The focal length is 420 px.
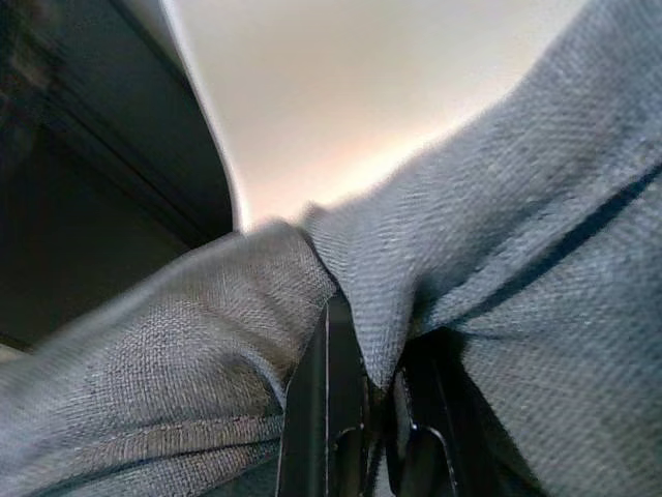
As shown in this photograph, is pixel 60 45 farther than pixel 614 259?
Yes

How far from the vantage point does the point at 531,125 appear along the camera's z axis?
60mm

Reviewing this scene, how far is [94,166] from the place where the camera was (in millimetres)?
445

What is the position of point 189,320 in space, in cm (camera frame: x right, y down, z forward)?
(-3.4, 1.9, 9.9)

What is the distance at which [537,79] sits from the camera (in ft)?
0.203

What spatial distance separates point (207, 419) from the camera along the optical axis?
0.292ft

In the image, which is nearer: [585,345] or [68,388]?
[585,345]

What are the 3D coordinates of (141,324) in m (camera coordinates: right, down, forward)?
(-0.046, 0.020, 0.100)

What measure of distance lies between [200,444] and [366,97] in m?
0.302

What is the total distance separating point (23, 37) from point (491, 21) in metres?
0.415

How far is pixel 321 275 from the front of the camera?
0.365 ft

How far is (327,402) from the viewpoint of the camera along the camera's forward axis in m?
0.069

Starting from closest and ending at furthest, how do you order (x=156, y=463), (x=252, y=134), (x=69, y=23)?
(x=156, y=463), (x=252, y=134), (x=69, y=23)

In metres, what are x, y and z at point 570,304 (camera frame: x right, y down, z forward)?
(0.037, 0.010, 0.066)

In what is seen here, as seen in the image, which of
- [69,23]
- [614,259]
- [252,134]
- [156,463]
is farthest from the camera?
[69,23]

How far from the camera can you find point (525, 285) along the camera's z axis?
0.069 metres

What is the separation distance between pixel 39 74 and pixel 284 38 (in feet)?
0.848

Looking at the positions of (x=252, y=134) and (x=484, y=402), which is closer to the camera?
(x=484, y=402)

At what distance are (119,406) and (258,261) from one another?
1.89 inches

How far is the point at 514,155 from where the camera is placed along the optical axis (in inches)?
2.38

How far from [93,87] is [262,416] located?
0.488 meters

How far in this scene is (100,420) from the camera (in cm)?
8.9

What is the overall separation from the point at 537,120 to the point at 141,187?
50.2 cm
